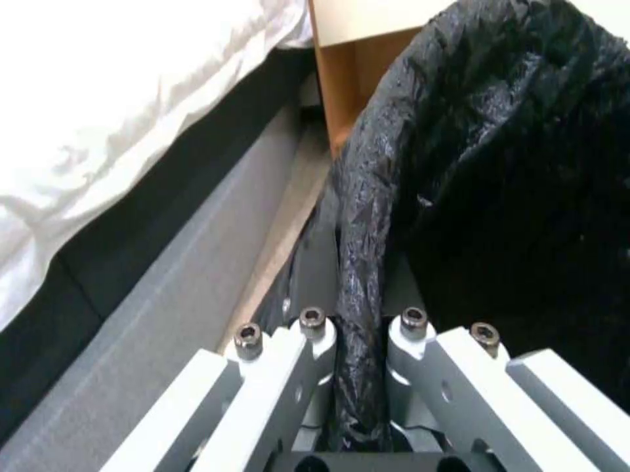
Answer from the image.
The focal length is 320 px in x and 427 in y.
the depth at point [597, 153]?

16.0cm

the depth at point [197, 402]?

7.3cm

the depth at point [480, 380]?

6.9cm

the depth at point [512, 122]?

15.1cm

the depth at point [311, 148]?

114.5cm

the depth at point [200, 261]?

60.0cm

